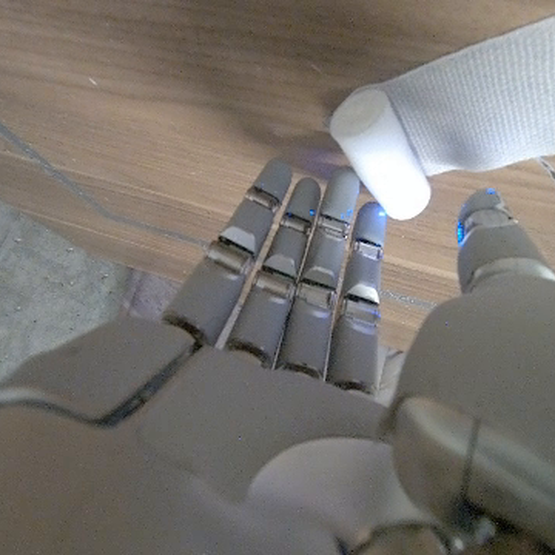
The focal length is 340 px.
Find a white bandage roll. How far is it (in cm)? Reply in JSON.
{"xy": [366, 125], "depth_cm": 12.5}
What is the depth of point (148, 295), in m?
0.63
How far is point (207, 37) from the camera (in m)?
0.13
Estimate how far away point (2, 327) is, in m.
0.52
